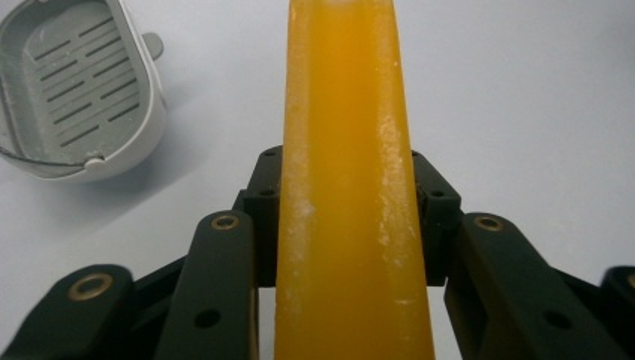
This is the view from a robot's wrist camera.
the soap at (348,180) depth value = 0.078 m
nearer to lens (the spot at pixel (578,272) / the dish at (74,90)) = the dish at (74,90)
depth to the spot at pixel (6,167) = 0.206 m
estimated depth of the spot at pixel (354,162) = 0.080 m
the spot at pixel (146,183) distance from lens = 0.213 m
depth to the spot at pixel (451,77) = 0.266 m
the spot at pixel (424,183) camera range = 0.088 m
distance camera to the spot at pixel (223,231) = 0.075 m
